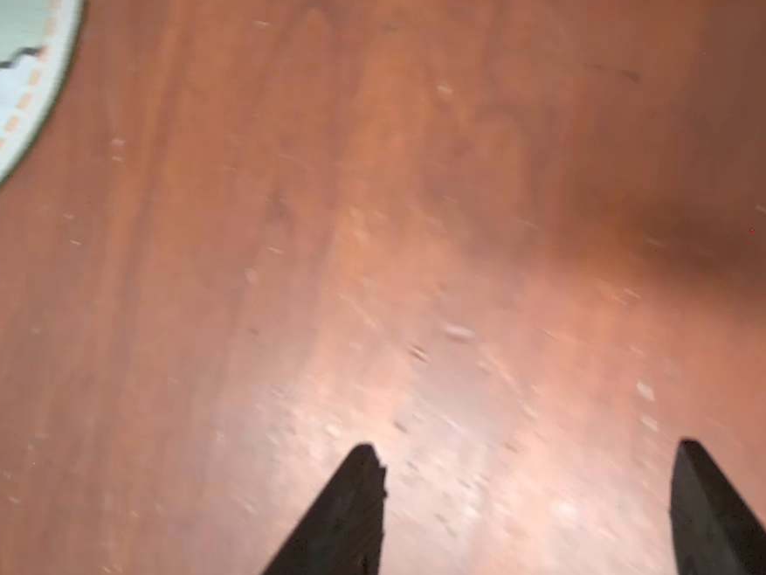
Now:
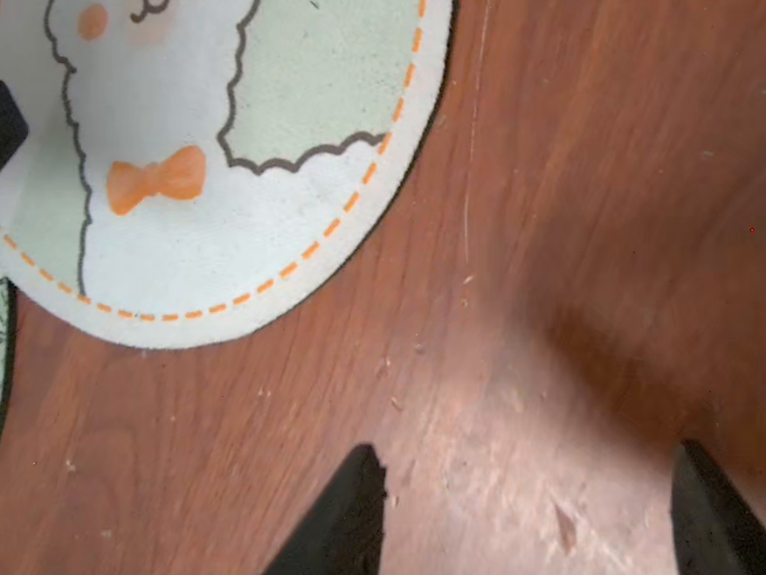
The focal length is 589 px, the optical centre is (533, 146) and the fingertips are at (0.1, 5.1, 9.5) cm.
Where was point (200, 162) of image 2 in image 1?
out of view
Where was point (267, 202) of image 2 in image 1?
out of view
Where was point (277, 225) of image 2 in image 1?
out of view
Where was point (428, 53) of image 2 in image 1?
out of view
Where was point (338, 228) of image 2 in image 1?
[16, 123]
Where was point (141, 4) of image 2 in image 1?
out of view
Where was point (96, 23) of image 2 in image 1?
out of view
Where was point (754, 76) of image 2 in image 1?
out of view
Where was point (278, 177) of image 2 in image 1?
out of view
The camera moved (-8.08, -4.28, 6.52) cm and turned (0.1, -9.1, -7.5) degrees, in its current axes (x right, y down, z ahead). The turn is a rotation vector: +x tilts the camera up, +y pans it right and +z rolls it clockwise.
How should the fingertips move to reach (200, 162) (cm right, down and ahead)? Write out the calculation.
In image 1: out of view, so can't triangulate
Depth by eye ≈ 15.1 cm
Right of the camera = (x - centre x) · depth / focal length = (200 - 533) · 15.1 / 589 = -8.5 cm
Down from the camera = (y - centre y) · depth / focal length = (162 - 146) · 15.1 / 589 = 0.4 cm
Offset = (right, down, depth) - fingertips = (-8.5, 0.4, 15.1) - (0.1, 5.1, 9.5) = (-8.6, -4.7, 5.6) cm
Between the fingers? no
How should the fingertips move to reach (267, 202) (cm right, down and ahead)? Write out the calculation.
In image 1: out of view, so can't triangulate
Depth by eye ≈ 14.5 cm
Right of the camera = (x - centre x) · depth / focal length = (267 - 533) · 14.5 / 589 = -6.5 cm
Down from the camera = (y - centre y) · depth / focal length = (202 - 146) · 14.5 / 589 = 1.4 cm
Offset = (right, down, depth) - fingertips = (-6.5, 1.4, 14.5) - (0.1, 5.1, 9.5) = (-6.6, -3.7, 5.0) cm
Between the fingers? no
